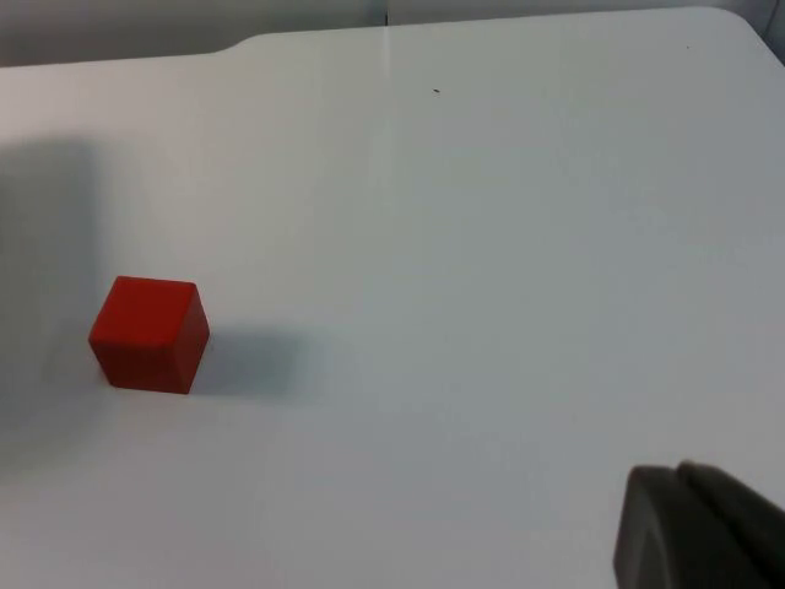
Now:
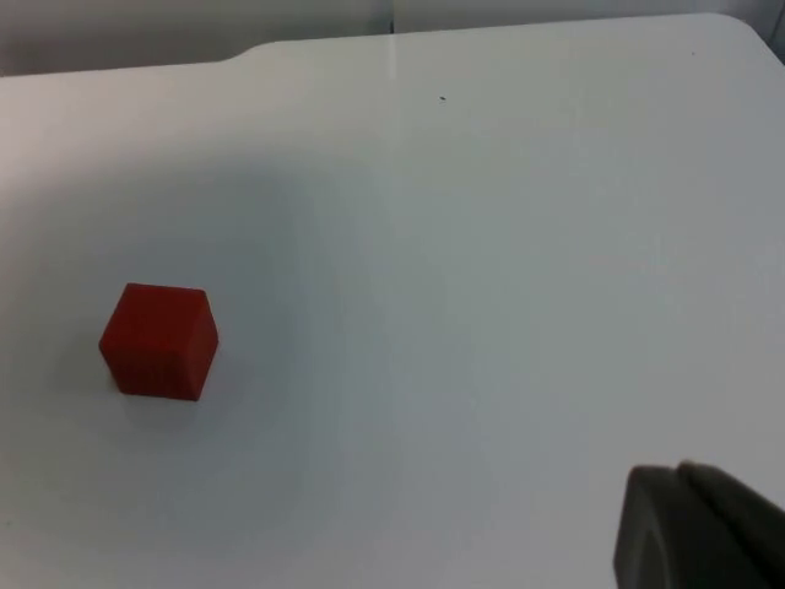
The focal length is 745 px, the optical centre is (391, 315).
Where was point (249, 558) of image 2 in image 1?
[238, 553]
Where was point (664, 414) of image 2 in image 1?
[655, 409]
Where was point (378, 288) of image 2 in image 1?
[370, 283]
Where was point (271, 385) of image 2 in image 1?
[262, 379]
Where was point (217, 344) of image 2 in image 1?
[208, 337]
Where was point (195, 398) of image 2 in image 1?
[185, 392]
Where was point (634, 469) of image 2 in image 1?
on the gripper
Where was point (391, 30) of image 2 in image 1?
[386, 22]
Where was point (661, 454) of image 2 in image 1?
[652, 450]
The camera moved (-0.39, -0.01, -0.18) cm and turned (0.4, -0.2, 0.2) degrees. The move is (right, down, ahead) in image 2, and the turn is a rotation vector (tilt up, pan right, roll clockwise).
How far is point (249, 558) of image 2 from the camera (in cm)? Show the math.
Match in image 1: (238, 553)
Lens distortion: small
Corrected for the turn = (238, 553) rotated by (-0.4, 0.2, -0.2) degrees = (241, 559)
Shift in x = 241 - 249 = -8 px, too small to triangulate
Estimated depth: about 39.3 cm
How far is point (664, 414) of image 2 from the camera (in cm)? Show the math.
Match in image 1: (655, 409)
Lens distortion: small
Corrected for the turn = (655, 409) rotated by (-0.4, 0.2, -0.2) degrees = (659, 413)
Shift in x = 659 - 664 = -5 px, too small to triangulate
Estimated depth: about 44.6 cm
